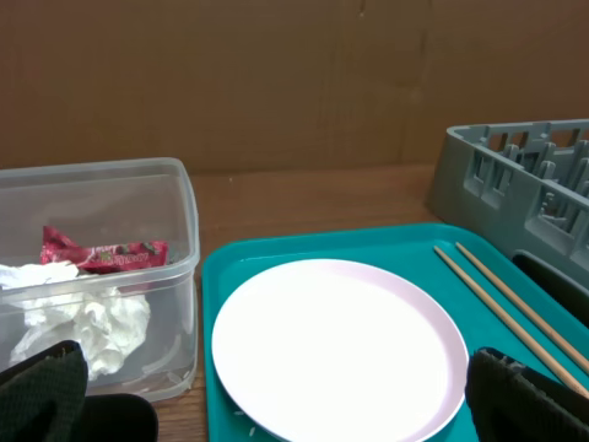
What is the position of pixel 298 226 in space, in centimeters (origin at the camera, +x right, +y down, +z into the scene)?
(0.5, 0.7, 48.3)

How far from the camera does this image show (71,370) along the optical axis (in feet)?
0.29

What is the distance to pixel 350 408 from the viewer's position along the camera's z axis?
10.33 inches

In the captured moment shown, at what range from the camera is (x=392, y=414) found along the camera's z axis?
10.23 inches

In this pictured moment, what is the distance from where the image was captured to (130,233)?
0.39 m

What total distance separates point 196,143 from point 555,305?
0.47 metres

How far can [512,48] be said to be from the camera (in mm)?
606

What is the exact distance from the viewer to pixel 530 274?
0.39 m

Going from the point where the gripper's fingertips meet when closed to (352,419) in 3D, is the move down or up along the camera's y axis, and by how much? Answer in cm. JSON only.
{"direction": "down", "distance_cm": 9.3}

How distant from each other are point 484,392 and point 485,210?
0.39 m

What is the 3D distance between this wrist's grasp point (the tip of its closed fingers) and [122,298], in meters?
0.17

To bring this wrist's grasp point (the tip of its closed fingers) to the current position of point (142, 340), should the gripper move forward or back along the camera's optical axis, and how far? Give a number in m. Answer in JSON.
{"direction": "forward", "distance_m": 0.148}

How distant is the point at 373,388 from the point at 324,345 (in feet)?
0.16

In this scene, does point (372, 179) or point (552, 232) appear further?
point (372, 179)

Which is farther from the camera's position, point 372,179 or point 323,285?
point 372,179

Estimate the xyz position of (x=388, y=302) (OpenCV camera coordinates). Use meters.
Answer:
(0.081, 0.071, 0.348)

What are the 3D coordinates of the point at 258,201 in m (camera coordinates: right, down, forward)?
(-0.049, -0.025, 0.535)

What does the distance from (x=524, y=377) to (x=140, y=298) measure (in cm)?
20.8

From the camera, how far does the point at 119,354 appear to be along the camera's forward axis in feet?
0.80

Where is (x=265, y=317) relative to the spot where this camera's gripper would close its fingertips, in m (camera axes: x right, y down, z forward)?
(-0.019, 0.045, 0.233)

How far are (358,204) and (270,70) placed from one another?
222mm

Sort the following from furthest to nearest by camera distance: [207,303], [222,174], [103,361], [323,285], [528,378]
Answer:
[222,174] → [323,285] → [207,303] → [103,361] → [528,378]

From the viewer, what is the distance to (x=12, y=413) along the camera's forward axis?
0.07 meters

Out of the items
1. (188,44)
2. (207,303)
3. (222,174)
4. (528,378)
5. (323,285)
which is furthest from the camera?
(222,174)

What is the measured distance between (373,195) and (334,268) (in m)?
0.22

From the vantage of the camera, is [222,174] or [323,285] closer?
[323,285]

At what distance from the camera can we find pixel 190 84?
0.54 metres
